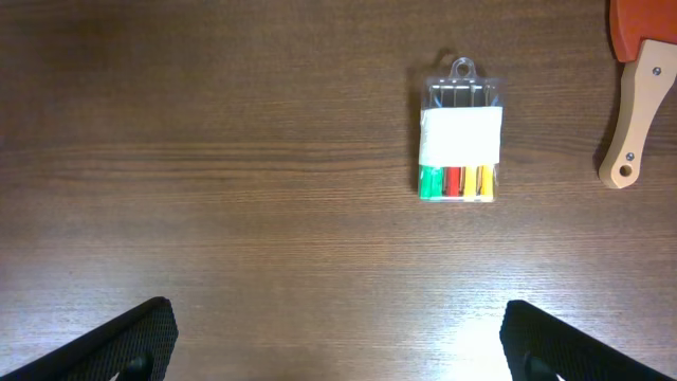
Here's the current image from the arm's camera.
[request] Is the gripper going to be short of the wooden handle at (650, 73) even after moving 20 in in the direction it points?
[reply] no
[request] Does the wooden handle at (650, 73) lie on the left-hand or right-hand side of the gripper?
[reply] right
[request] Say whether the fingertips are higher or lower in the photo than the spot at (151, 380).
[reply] higher
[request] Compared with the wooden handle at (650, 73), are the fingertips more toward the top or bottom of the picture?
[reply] bottom
